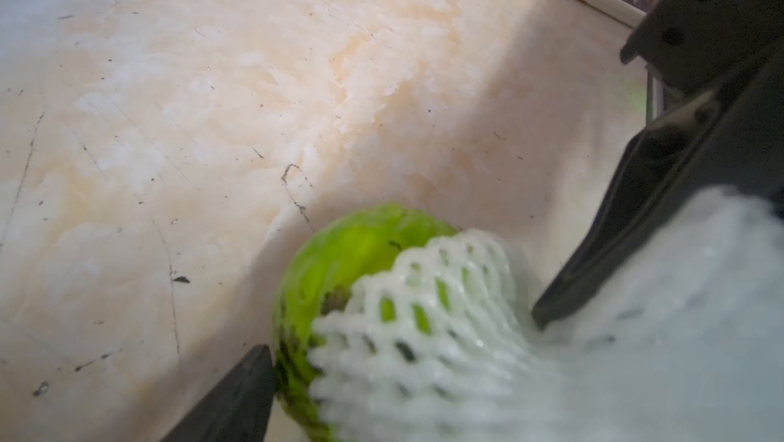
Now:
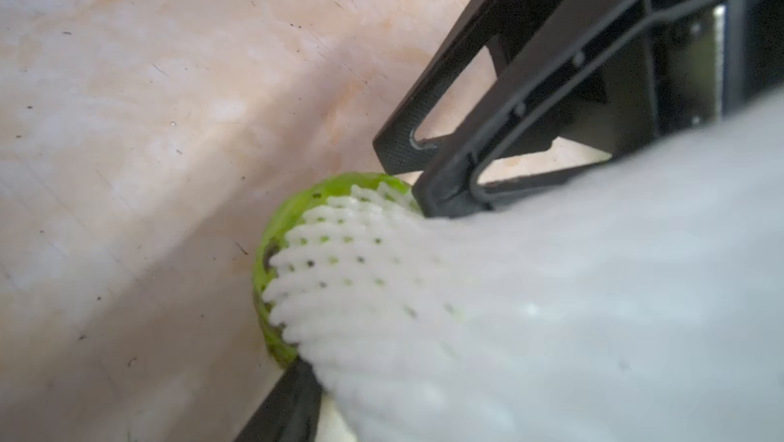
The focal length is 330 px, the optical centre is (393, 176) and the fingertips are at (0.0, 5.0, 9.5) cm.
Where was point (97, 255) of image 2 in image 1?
[152, 152]
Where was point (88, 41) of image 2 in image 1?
[149, 17]
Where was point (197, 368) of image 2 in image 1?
[221, 230]
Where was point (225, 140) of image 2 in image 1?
[248, 79]
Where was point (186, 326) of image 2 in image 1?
[214, 202]
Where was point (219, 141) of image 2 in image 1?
[243, 80]
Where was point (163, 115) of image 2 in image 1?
[201, 63]
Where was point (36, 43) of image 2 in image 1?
[115, 20]
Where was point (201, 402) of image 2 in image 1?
[223, 252]
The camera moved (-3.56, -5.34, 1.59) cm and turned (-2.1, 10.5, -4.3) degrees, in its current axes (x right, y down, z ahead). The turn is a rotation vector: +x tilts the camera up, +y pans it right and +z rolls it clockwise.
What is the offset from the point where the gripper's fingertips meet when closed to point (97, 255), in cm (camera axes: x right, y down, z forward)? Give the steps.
Match in image 1: (152, 152)
Lens distortion: small
Corrected for the turn = (152, 152) rotated by (2.1, -10.5, 4.3) degrees = (46, 111)
Disparity in y = 111 - 255 = -144 px
Pixels from centre = 111 - 176 = -65 px
Depth = (focal length · move down - pixels from centre · move ahead) / disparity = (330 · (-5.34) - (-65) · 1.59) / (-144) = (-1762.2 - (-103.35)) / (-144) = -1658.85 / (-144) = 11.5 cm
Right of the camera ≈ -10.4 cm
Down from the camera ≈ 2.6 cm
Offset = (right, down, depth) - fingertips = (-10.4, 2.6, 11.5) - (0.0, 5.0, 9.5) = (-10.4, -2.4, 2.0) cm
Is that point where the fingertips would close? no
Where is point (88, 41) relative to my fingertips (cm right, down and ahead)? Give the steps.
Match in image 1: (149, 17)
Lens distortion: small
Corrected for the turn = (149, 17) rotated by (2.1, -10.5, 4.3) degrees = (49, -52)
Disparity in y = -52 - 41 = -93 px
Pixels from centre = -52 - 176 = -228 px
Depth = (focal length · move down - pixels from centre · move ahead) / disparity = (330 · (-5.34) - (-228) · 1.59) / (-93) = (-1762.2 - (-362.52)) / (-93) = -1399.68 / (-93) = 15.1 cm
Right of the camera ≈ -14.0 cm
Down from the camera ≈ -5.8 cm
Offset = (right, down, depth) - fingertips = (-14.0, -5.8, 15.1) - (0.0, 5.0, 9.5) = (-14.0, -10.8, 5.6) cm
Is that point where the fingertips would close? no
